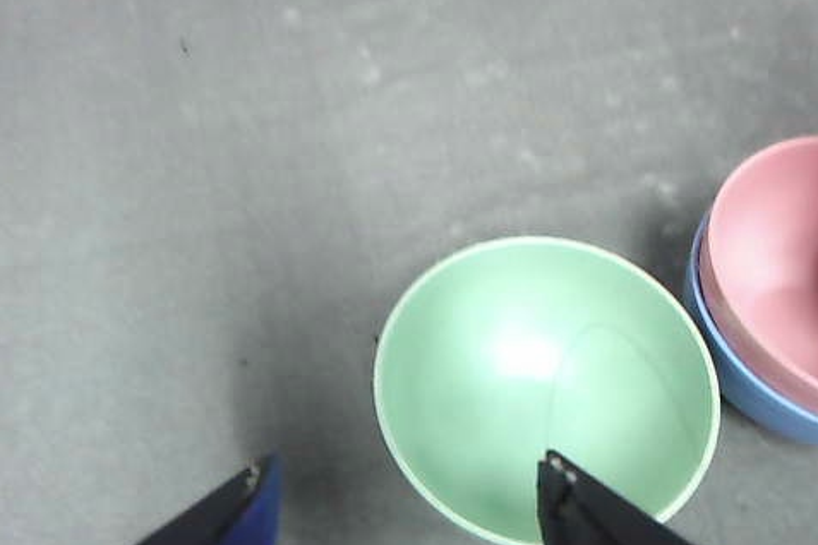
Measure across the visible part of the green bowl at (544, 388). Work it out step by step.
Physical span ≈ 14.5 cm
Opposite edges: (381, 436), (704, 344)
Apparent span = √((704 - 381)² + (436 - 344)²) = 336 px
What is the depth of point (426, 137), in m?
0.500
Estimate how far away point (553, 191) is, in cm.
48.0
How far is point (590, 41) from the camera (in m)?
0.538
